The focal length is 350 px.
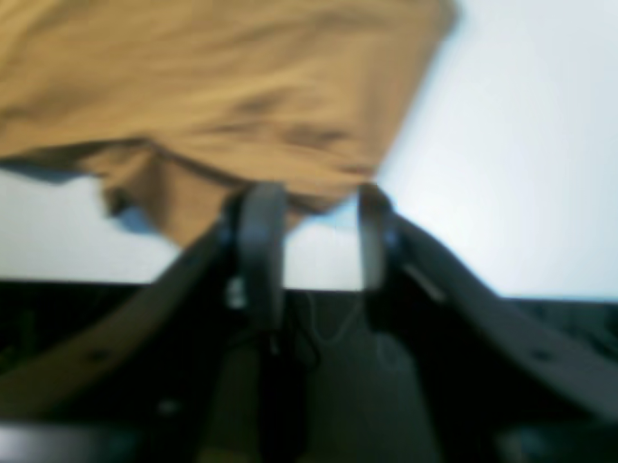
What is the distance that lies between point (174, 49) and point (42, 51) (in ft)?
0.38

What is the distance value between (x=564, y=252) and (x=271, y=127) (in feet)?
0.59

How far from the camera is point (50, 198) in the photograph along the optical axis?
26.2 centimetres

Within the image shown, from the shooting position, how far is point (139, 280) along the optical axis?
230mm

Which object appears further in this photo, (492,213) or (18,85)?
(18,85)

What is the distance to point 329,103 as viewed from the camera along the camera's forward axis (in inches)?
8.60

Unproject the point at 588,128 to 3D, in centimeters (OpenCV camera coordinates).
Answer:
(15.1, -5.6, 18.7)

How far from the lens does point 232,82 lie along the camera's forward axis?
0.799 feet

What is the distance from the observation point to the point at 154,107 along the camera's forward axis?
0.25 meters

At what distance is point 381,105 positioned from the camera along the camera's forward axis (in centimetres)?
21.3

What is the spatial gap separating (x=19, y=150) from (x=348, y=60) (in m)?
0.25

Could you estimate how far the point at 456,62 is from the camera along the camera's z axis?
0.688 ft

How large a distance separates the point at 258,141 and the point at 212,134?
0.03 metres

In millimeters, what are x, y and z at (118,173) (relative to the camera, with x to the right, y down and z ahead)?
(-125, -38, 233)

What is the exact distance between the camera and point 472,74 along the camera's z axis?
0.676 ft

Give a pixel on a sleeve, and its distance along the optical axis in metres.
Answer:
(180,192), 0.234 metres
